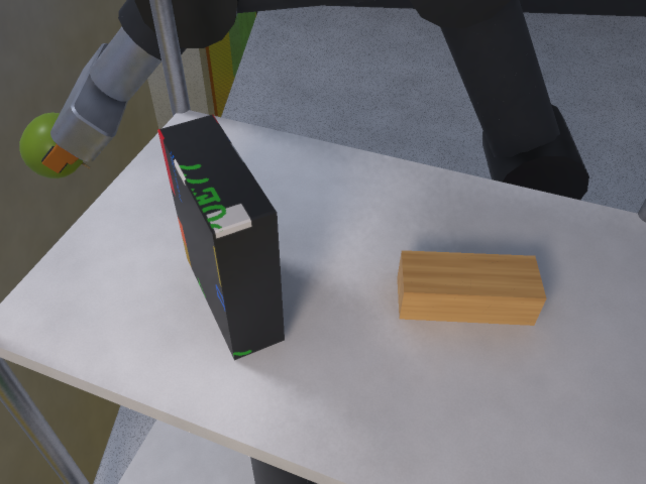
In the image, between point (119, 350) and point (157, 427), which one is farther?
point (157, 427)

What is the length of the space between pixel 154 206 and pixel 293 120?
0.555m

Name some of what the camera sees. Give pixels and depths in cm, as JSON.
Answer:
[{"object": "box", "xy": [226, 233], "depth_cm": 23.6}, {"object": "block", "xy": [469, 287], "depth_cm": 30.4}]

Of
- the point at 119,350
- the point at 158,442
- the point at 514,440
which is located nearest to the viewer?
the point at 514,440

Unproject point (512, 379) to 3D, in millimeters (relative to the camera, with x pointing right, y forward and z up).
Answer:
(91, 295, -66)

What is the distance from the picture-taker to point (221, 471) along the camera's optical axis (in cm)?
52.4

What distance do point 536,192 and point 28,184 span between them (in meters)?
0.755

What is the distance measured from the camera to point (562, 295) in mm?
331

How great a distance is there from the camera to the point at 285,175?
0.396 metres

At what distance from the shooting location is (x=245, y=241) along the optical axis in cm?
24.4

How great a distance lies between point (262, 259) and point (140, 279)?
4.32 inches

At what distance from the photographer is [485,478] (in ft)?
0.858

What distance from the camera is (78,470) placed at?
434 mm

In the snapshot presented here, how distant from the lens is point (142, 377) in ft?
0.957

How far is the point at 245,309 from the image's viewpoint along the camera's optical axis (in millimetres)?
274

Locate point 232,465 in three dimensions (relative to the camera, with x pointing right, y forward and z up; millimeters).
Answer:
(-80, 528, -197)

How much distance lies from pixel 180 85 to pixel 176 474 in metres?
0.330

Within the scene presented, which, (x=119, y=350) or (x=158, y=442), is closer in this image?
(x=119, y=350)
